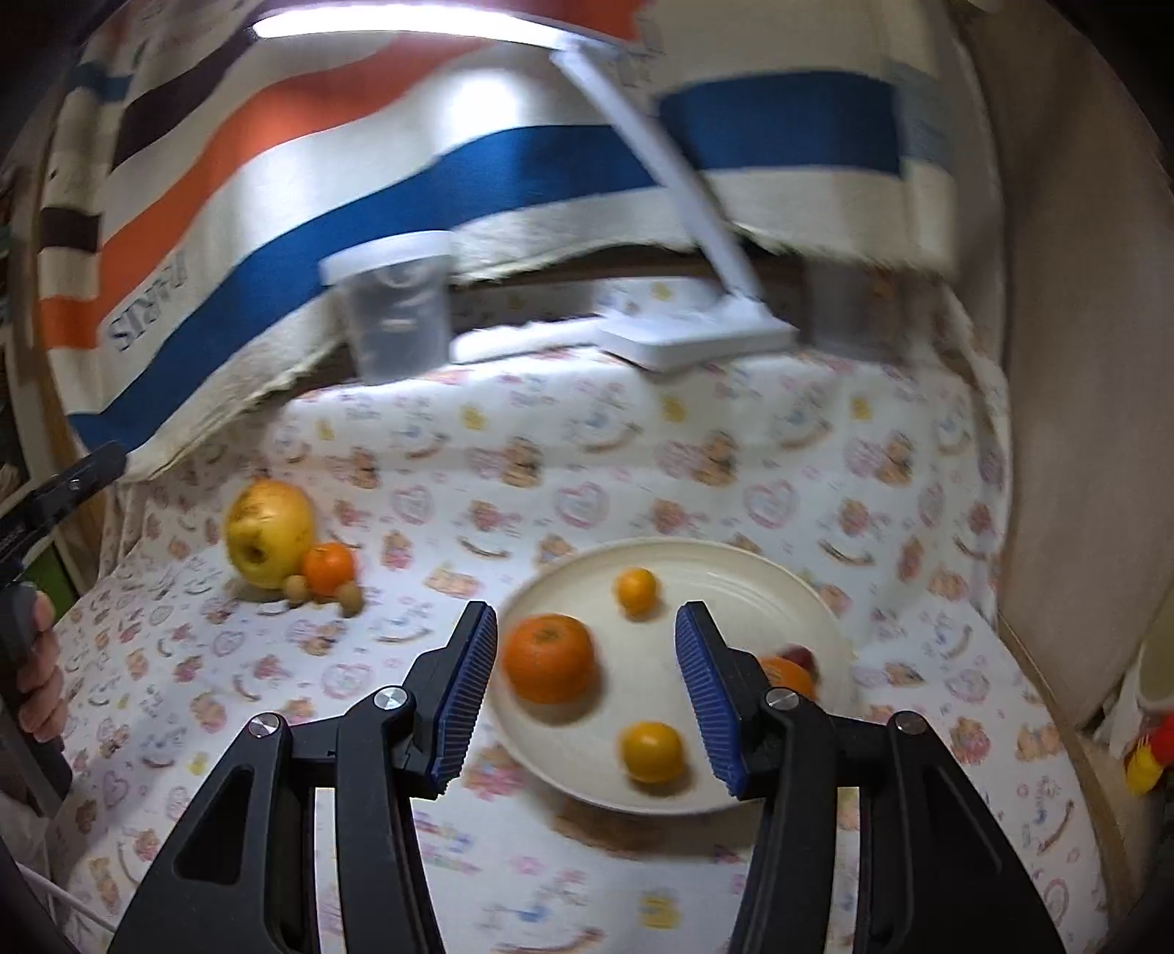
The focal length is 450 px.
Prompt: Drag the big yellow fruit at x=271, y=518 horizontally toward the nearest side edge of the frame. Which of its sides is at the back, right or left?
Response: Right

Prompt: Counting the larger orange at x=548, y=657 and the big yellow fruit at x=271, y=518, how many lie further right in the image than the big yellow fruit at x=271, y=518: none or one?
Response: One

